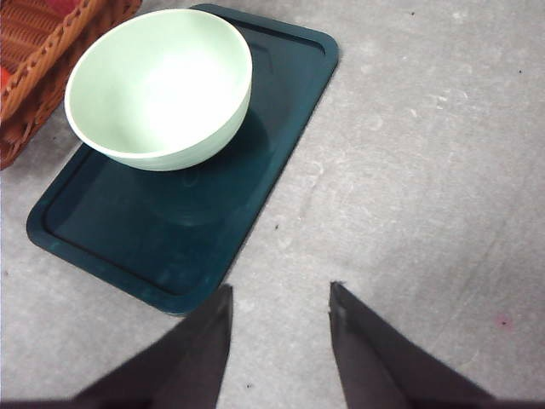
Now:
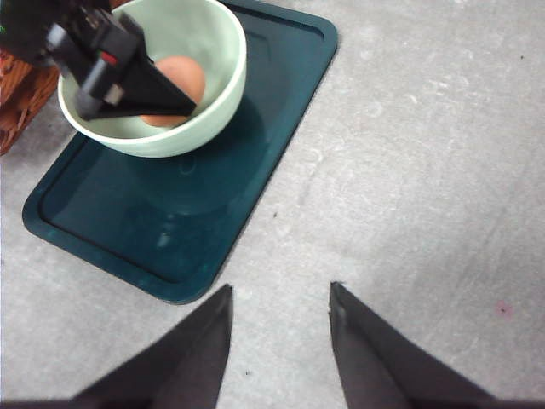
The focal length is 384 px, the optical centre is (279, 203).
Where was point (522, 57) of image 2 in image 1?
[520, 71]
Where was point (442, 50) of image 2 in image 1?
[441, 65]
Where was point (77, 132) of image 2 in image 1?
[82, 144]
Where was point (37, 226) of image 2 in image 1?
[41, 237]
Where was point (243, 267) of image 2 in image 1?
[245, 279]
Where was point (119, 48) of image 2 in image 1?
moved
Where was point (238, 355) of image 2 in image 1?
[239, 368]
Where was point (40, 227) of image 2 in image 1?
[44, 238]
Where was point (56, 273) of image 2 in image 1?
[59, 285]
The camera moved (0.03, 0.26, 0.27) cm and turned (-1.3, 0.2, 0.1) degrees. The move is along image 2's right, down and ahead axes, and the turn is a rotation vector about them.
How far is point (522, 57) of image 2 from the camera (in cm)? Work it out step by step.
Same point in image 1: (520, 71)
Lens distortion: small
Corrected for the turn = (520, 71) rotated by (1.3, -0.2, -0.1) degrees = (520, 61)
Parallax in y = 61 - 57 = 4 px, too small to triangulate
Depth ~ 31.4 cm
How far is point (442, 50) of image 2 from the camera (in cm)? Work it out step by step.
Same point in image 1: (441, 65)
Lens distortion: small
Corrected for the turn = (441, 65) rotated by (1.3, -0.2, -0.1) degrees = (441, 55)
Parallax in y = 55 - 50 = 5 px, too small to triangulate
Depth ~ 32.4 cm
